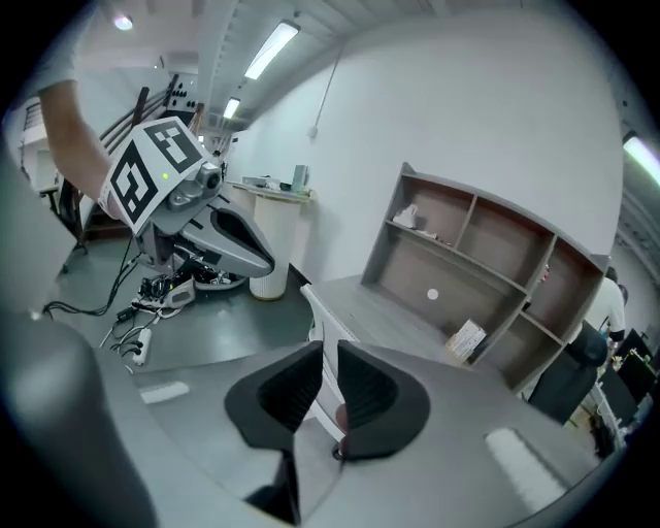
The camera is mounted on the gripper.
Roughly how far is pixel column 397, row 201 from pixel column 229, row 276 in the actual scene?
That's roughly 1.162 metres.
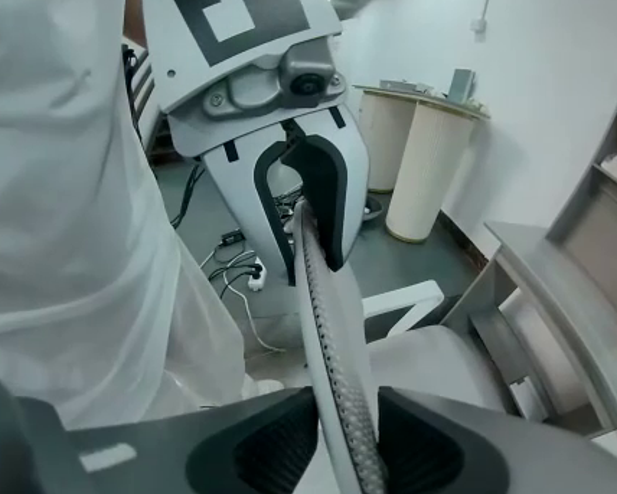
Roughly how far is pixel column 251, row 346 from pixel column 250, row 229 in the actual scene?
That's roughly 0.910 metres.
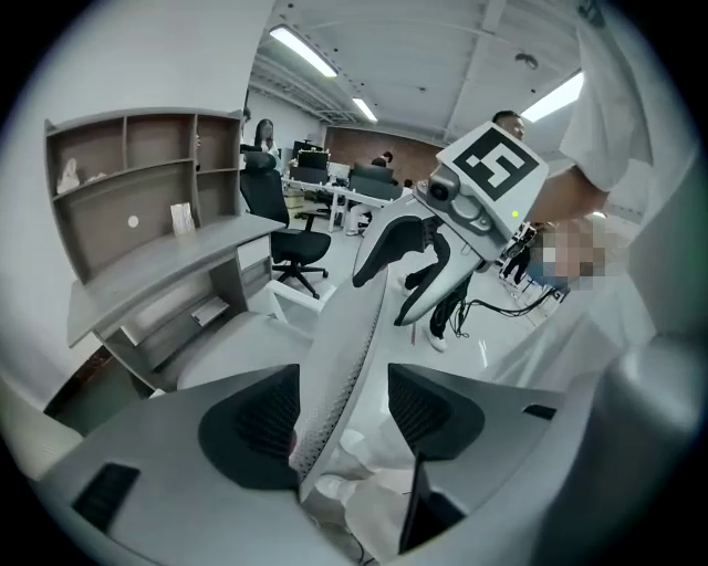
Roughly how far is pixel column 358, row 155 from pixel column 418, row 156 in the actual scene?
That's roughly 2.000 metres.
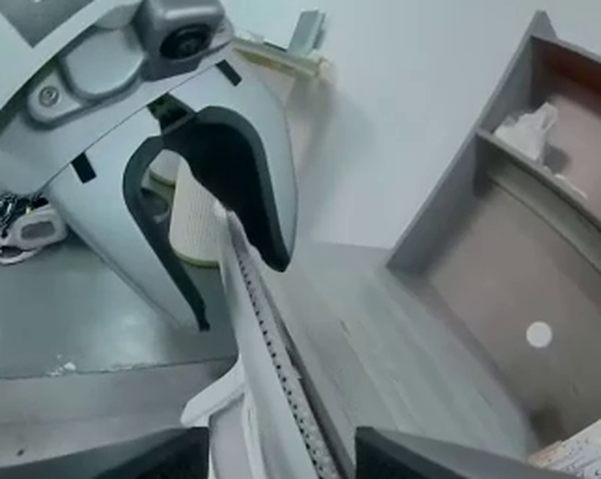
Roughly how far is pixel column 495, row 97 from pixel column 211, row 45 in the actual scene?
That's roughly 0.544 metres.
